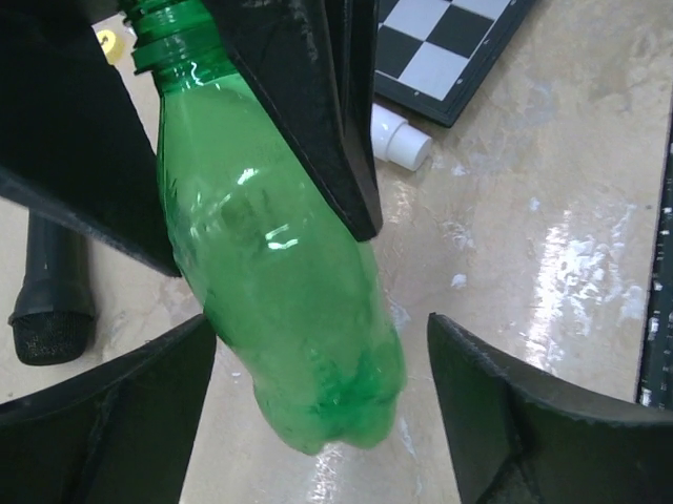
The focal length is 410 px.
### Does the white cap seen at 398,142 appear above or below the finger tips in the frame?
Above.

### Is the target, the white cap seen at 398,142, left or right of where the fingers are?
Right.

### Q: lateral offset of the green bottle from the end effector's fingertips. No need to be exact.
Left: 8 mm.

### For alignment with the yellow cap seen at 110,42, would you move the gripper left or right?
Left.

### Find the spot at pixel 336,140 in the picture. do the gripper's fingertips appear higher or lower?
Lower.

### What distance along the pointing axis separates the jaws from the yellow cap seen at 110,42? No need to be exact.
311 mm.

